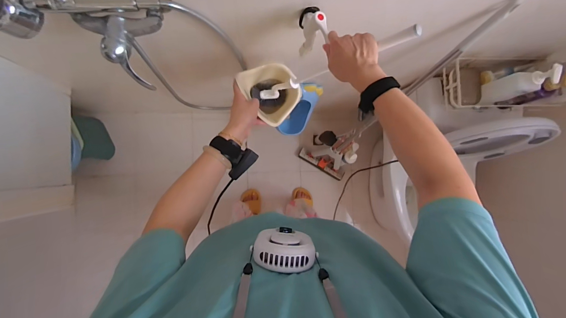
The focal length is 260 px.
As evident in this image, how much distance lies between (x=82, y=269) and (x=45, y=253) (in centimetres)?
16.8

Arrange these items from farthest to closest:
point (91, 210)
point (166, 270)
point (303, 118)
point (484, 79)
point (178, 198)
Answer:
1. point (91, 210)
2. point (303, 118)
3. point (484, 79)
4. point (178, 198)
5. point (166, 270)

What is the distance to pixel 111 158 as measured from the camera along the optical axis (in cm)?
125.8

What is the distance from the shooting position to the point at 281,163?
142.4 cm

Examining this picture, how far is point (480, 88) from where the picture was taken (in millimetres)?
810

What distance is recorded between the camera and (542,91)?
2.353 feet

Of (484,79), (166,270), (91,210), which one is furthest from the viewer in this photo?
(91,210)

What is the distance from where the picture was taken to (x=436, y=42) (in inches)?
29.96

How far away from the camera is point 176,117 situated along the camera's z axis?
133.7 cm

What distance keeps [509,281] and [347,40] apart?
0.407 m

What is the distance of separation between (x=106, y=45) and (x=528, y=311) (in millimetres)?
684

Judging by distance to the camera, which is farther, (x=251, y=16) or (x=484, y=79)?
(x=484, y=79)

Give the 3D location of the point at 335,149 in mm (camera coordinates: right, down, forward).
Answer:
(248, -45, 1243)

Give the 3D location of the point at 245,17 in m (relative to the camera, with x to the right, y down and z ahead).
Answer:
(-0.084, -0.314, 0.584)

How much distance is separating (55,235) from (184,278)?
4.226 feet

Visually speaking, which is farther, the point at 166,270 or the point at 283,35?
the point at 283,35

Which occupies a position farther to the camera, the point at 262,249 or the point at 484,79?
the point at 484,79

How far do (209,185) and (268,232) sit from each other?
0.508ft

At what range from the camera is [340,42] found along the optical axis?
0.473 meters

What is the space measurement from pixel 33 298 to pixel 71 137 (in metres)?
0.861

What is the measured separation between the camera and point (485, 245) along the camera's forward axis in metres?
0.265

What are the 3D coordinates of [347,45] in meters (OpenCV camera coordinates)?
(0.113, -0.200, 0.465)

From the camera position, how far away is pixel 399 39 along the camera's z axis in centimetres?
44.1
